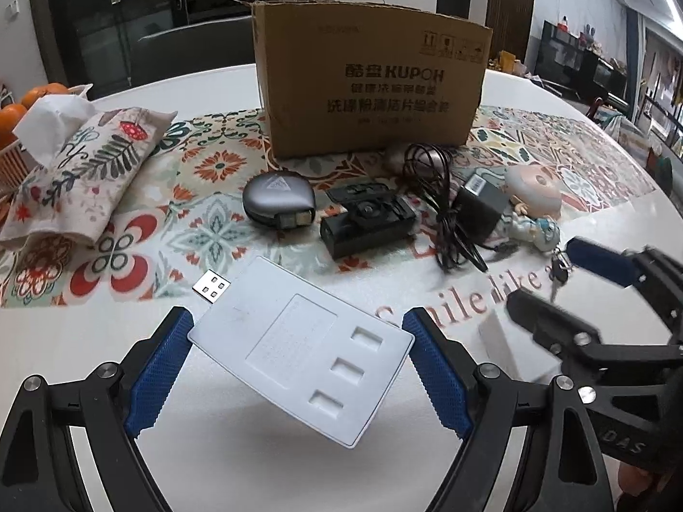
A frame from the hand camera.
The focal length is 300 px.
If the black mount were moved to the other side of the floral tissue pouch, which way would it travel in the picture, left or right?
Left

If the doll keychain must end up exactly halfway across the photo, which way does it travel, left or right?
Left

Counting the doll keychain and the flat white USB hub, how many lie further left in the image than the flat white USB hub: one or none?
None

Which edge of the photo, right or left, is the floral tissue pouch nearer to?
Left

